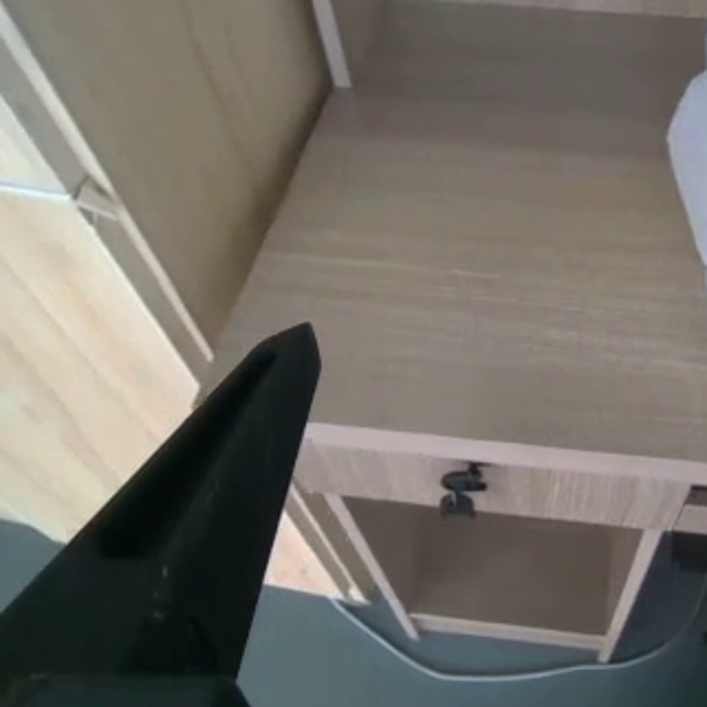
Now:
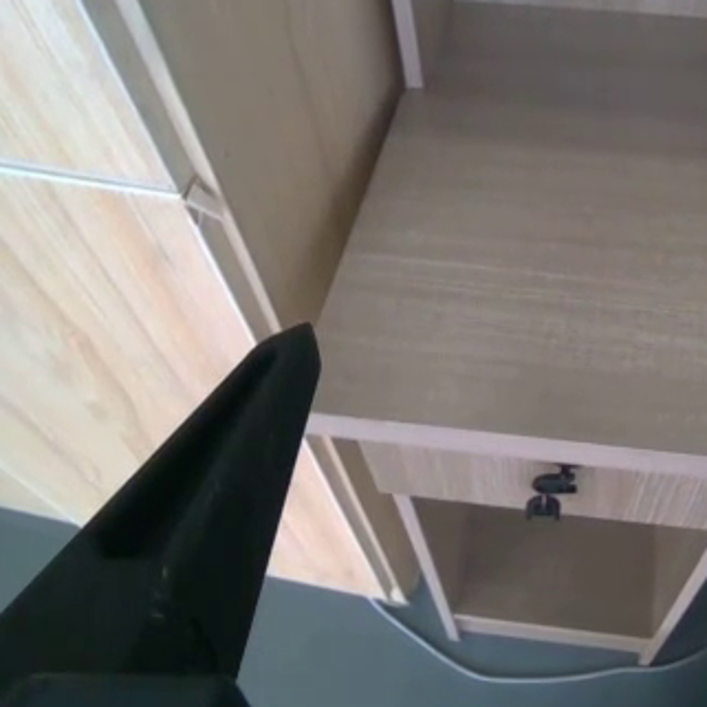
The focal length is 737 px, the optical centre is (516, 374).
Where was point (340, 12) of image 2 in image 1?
[252, 12]
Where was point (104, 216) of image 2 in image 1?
[1, 218]
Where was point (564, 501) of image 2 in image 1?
[479, 498]
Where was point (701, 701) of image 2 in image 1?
[660, 698]
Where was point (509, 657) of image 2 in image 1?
[469, 656]
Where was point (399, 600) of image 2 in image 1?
[359, 599]
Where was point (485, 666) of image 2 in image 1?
[446, 665]
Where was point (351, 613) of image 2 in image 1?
[311, 612]
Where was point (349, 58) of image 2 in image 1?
[266, 58]
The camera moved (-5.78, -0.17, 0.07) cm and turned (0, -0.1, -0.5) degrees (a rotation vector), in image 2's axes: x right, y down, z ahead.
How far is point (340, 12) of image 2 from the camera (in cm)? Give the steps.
Match in image 1: (252, 12)
Lens distortion: small
Corrected for the turn = (252, 12) rotated by (0, 0.1, 0.5) degrees = (257, 10)
Shift in x = 257 - 340 = -83 px
Pixels from centre = 257 - 516 = -259 px
Depth = (focal length * move right - pixels from centre * move ahead) / shift = (737 * (-5.78) - (-259) * 0.07) / (-83) = (-4259.86 - (-18.13)) / (-83) = -4241.73 / (-83) = 51.1 cm
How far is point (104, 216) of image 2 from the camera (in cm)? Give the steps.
Match in image 1: (1, 218)
Lens distortion: small
Corrected for the turn = (1, 218) rotated by (0, 0.1, 0.5) degrees = (4, 214)
Shift in x = 4 - 104 = -100 px
Pixels from centre = 4 - 516 = -512 px
Depth = (focal length * move right - pixels from centre * move ahead) / shift = (737 * (-5.78) - (-512) * 0.07) / (-100) = (-4259.86 - (-35.84)) / (-100) = -4224.02 / (-100) = 42.2 cm
